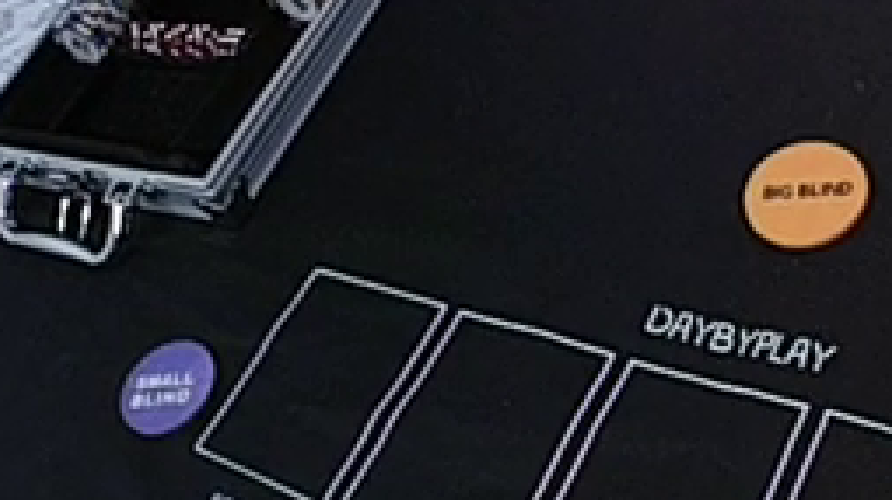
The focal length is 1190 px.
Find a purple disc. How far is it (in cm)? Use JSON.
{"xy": [159, 396], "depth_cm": 50.6}
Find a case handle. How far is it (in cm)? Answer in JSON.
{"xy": [96, 222], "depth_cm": 60.2}
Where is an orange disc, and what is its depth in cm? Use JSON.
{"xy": [813, 187], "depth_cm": 42.3}
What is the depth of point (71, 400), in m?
0.531
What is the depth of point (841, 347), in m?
0.378
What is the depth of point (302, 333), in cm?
49.7
